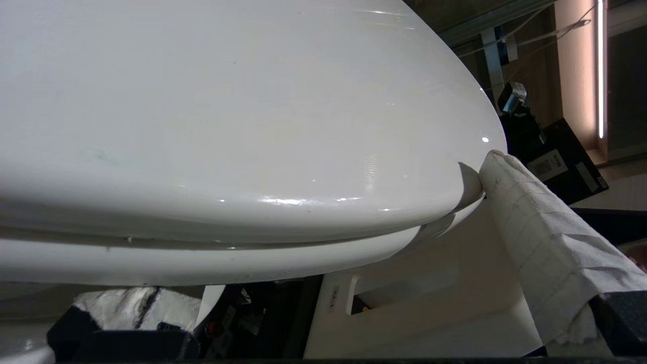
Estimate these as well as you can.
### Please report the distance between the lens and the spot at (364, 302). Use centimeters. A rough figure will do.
I'd say 41 cm.

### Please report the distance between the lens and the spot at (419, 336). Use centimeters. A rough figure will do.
I'd say 31 cm.

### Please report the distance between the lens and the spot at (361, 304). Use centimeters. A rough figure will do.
I'd say 41 cm.

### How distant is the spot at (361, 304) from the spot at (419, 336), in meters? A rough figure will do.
Best guess: 0.12 m.

